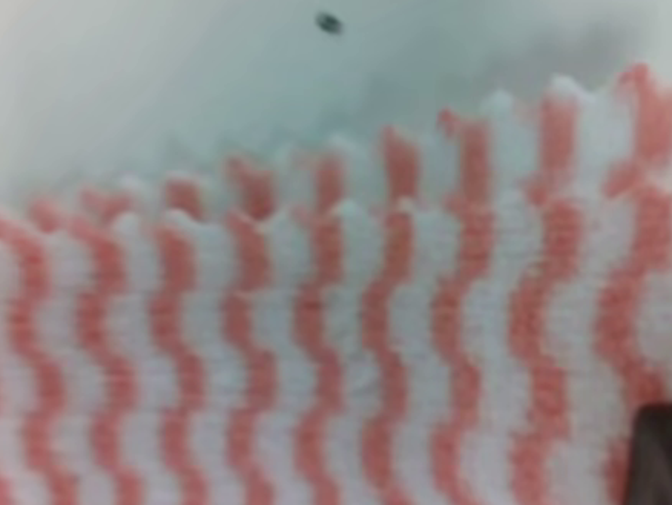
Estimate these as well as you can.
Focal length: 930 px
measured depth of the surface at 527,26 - 16 cm
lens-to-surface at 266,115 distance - 17 cm
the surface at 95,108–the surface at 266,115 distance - 3 cm
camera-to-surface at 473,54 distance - 16 cm
